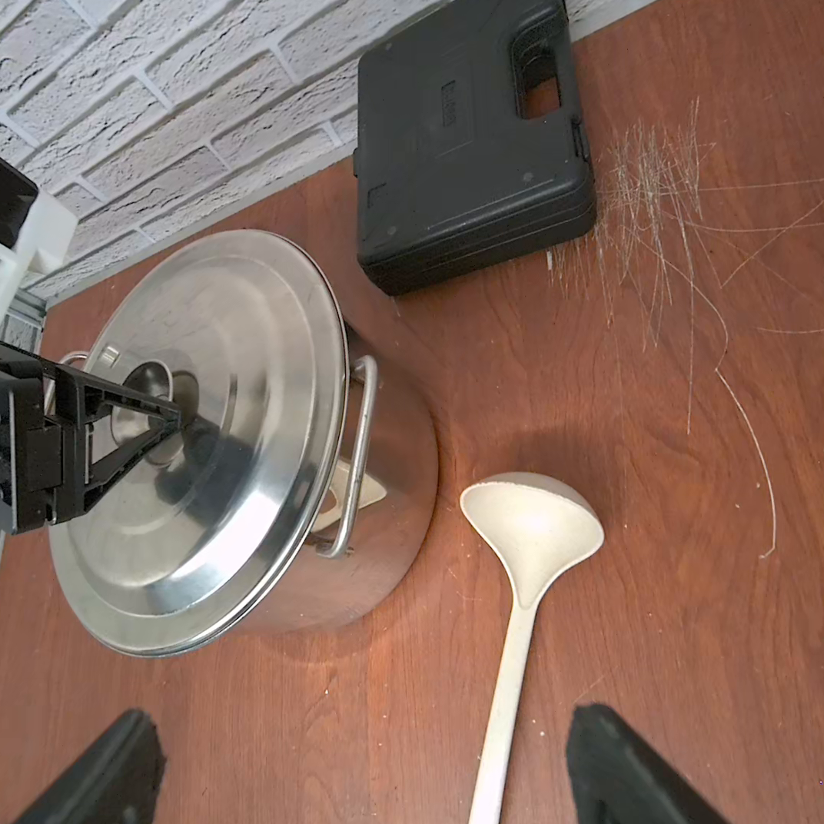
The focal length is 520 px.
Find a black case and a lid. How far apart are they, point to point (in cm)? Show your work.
Black case: at (477, 188), depth: about 39.4 cm
Lid: at (226, 326), depth: about 32.9 cm
Gap in the image plane: about 20.6 cm
Depth gap = 39.4 - 32.9 = 6.5 cm
Straight-line distance = sqrt(gap in the image plane^2 + depth gap^2) = sqrt(20.6^2 + 6.5^2) = 21.6 cm
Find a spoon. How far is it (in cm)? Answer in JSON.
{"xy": [533, 518], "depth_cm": 33.3}
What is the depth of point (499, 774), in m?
0.335
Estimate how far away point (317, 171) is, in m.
0.626
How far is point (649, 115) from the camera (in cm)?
40.4
